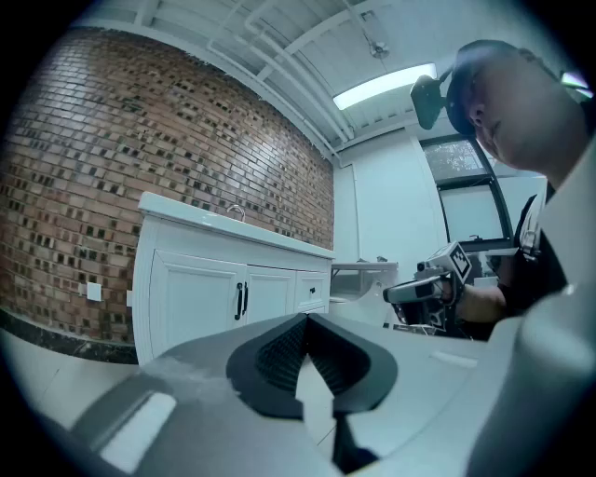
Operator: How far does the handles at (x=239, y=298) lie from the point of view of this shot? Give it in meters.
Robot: 0.46 metres
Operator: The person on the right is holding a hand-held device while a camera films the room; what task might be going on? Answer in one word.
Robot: Recording
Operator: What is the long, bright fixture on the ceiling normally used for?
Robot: It is used to light up the room.
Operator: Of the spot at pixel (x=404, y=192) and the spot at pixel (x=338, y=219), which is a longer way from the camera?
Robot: the spot at pixel (x=338, y=219)
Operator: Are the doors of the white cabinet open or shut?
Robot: The cabinet doors are shut.
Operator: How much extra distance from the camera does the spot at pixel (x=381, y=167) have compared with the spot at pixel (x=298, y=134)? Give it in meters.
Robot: 0.24 metres
